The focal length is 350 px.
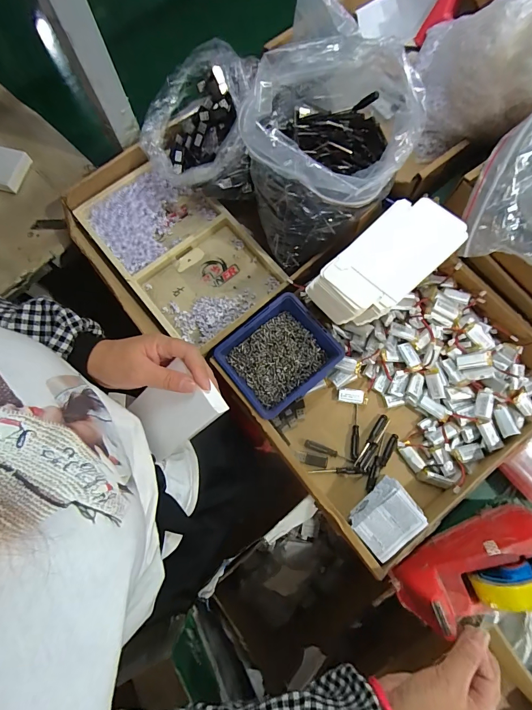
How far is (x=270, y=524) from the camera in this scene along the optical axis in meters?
0.817

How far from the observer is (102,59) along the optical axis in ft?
1.502

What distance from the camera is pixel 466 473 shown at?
1.518ft

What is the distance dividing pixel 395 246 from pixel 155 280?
363mm

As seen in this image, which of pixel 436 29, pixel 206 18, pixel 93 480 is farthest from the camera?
pixel 206 18

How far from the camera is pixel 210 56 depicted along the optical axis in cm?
52.5

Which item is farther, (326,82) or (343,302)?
(326,82)

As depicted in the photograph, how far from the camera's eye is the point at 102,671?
185mm

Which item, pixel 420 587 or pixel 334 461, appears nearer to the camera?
pixel 420 587

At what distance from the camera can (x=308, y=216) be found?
1.493ft

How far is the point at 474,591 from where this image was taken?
379mm

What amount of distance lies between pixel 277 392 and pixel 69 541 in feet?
1.030

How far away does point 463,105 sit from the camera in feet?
1.698

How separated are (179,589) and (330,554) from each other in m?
0.434

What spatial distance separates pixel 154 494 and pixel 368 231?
0.384 meters

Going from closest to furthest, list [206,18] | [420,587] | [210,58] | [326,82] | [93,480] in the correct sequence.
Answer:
[93,480]
[420,587]
[326,82]
[210,58]
[206,18]

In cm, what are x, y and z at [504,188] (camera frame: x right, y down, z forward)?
(28.4, -19.9, 41.4)

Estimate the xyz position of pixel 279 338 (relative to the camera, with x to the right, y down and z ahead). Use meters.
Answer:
(0.020, -0.023, 0.500)

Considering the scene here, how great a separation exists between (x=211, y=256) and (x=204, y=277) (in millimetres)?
38

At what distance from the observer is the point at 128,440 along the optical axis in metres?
0.347

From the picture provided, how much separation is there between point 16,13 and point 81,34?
0.647 metres

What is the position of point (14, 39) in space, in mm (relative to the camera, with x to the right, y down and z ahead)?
(-612, -766, 845)

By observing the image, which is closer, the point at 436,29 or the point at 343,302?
the point at 343,302
